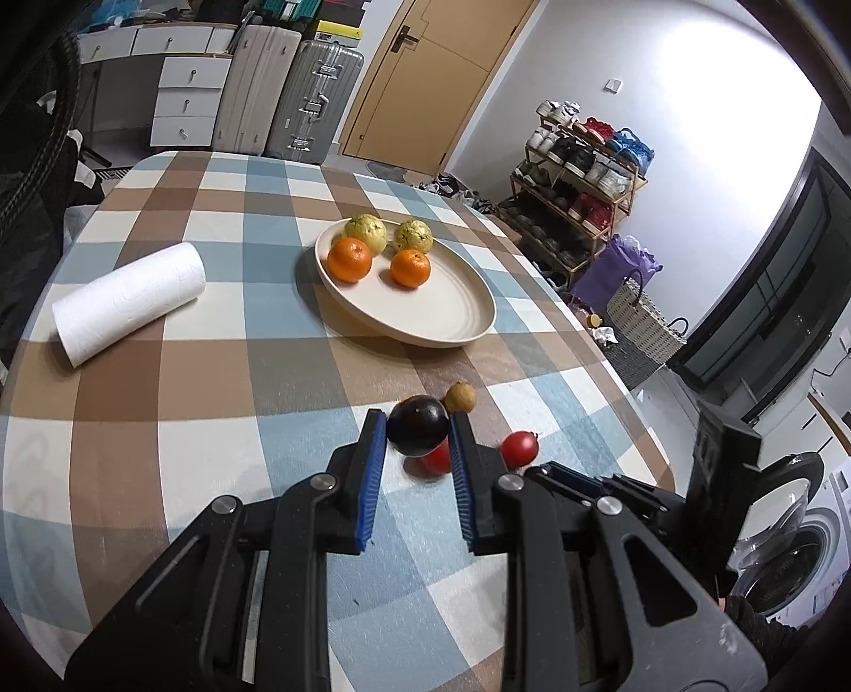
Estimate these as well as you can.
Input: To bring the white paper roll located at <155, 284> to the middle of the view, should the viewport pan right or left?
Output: left
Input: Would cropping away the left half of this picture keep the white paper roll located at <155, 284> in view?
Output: no
